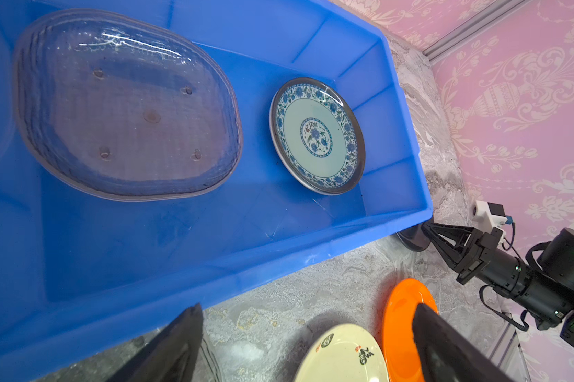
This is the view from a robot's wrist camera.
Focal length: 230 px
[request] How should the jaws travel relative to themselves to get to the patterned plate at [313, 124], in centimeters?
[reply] Right: 0.8 centimetres / up: 1.5 centimetres / forward: 25.1 centimetres
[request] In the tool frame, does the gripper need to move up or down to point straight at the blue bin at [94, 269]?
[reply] Down
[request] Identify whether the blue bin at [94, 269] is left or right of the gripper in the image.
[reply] Left
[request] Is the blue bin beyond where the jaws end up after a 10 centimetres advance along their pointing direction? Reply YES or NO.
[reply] NO
